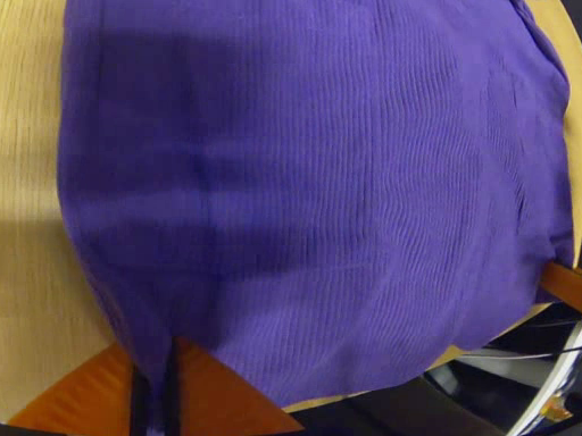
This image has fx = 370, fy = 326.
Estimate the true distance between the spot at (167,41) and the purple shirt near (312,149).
7.7cm
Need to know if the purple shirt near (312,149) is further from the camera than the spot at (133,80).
yes
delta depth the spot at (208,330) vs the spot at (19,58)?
4.6cm
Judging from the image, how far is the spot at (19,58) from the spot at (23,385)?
15.8cm
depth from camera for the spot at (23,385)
10.9cm
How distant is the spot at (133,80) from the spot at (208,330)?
11.7cm
